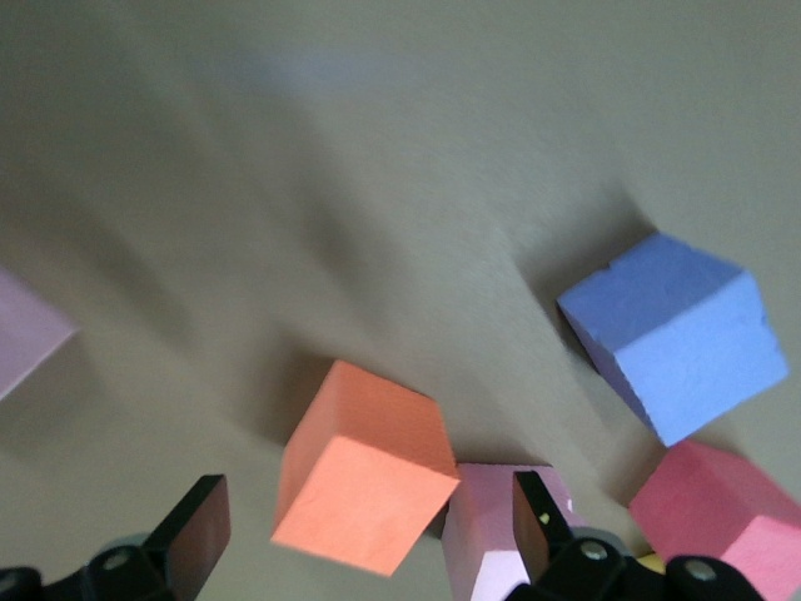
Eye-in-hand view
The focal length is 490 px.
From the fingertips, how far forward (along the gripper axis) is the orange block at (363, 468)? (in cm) About 3.1 centimetres along the axis.
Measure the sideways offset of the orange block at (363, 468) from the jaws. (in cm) I'd say 0.5 centimetres left.
